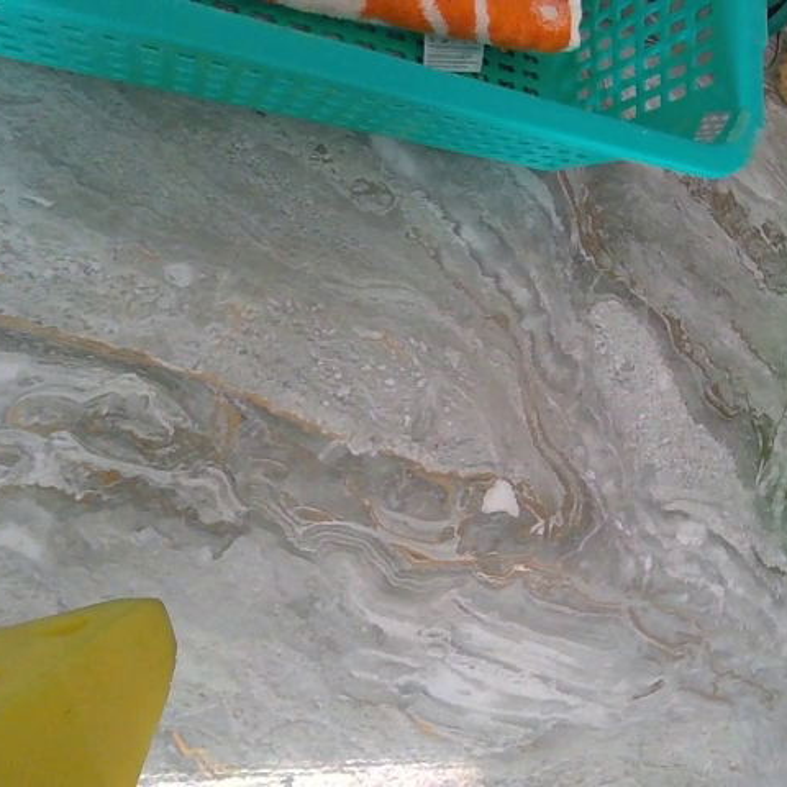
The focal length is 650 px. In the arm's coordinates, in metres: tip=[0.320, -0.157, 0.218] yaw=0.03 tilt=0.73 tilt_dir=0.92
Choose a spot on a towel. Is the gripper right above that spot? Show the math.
Towel: pixel (540, 25)
Spot straight below the gripper: (259, 521)
Gap right in the picture ≈ 0.110 m
Gap up in the picture ≈ 0.227 m
Picture right, in the arm's axes = (cos(yaw), sin(yaw)) = (cos(0.03), sin(0.03)) = (1.000, 0.030)
Picture up, in the arm's axes = (-sin(yaw), cos(yaw)) = (-0.030, 1.000)
Move = gap right × picture right + gap up × picture up = 0.110 × (1.000, 0.030) + 0.227 × (-0.030, 1.000) = (0.103, 0.230) m
New position = tip + move = (0.320, -0.157) + (0.103, 0.230) = (0.423, 0.073) m
Distance to move = √(0.103² + 0.230²) = 0.252 m
Lined up (within 0.02 m)? 0.252 ≥ 0.02, so no
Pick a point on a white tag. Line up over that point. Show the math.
White tag: pixel (456, 56)
Spot straight below the gripper: (259, 521)
Gap right in the picture ≈ 0.082 m
Gap up in the picture ≈ 0.221 m
Picture right, in the arm's axes = (cos(yaw), sin(yaw)) = (cos(0.03), sin(0.03)) = (1.000, 0.030)
Picture up, in the arm's axes = (-sin(yaw), cos(yaw)) = (-0.030, 1.000)
Move = gap right × picture right + gap up × picture up = 0.082 × (1.000, 0.030) + 0.221 × (-0.030, 1.000) = (0.075, 0.223) m
New position = tip + move = (0.320, -0.157) + (0.075, 0.223) = (0.395, 0.066) m
Distance to move = √(0.075² + 0.223²) = 0.235 m
Lined up to begin with (within 0.02 m)? 0.235 ≥ 0.02, so no
